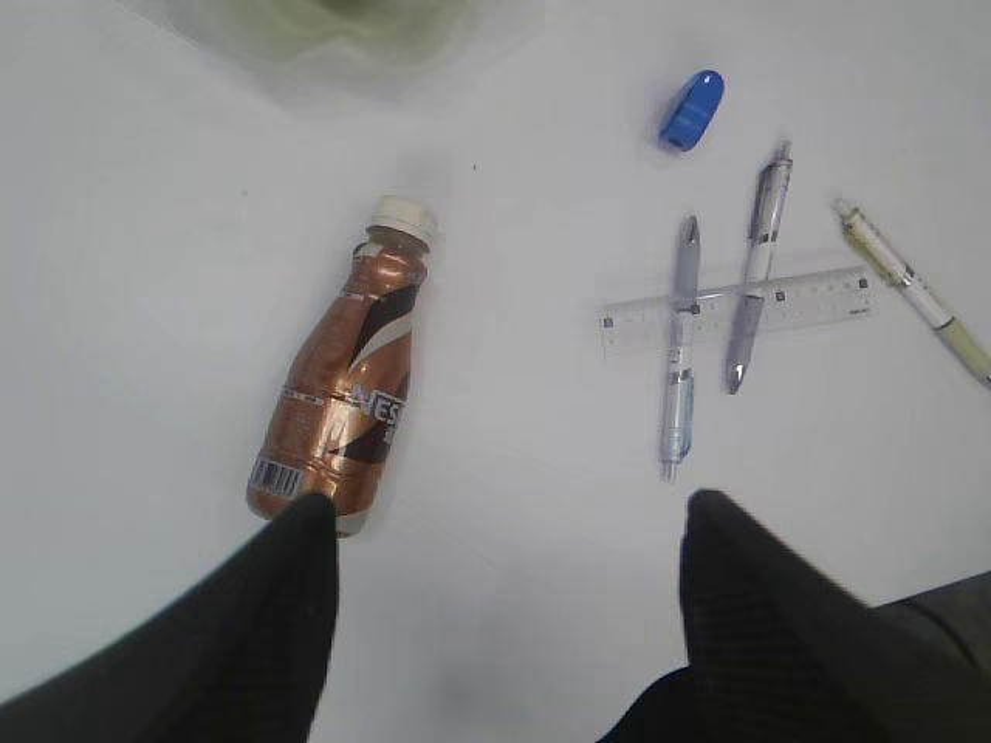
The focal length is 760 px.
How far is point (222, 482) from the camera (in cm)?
38.7
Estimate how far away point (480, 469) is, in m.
0.405
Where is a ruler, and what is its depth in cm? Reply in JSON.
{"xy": [807, 301], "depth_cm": 43.0}
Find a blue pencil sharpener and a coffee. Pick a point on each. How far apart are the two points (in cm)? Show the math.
Blue pencil sharpener: pixel (689, 112), depth ≈ 40.8 cm
Coffee: pixel (347, 389), depth ≈ 34.5 cm
Gap across the image ≈ 22.3 cm
Depth gap = 40.8 - 34.5 = 6.3 cm
Total distance = √(gap across the image² + depth gap²) = √(22.3² + 6.3²) = 23.2 cm
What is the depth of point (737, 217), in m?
0.437
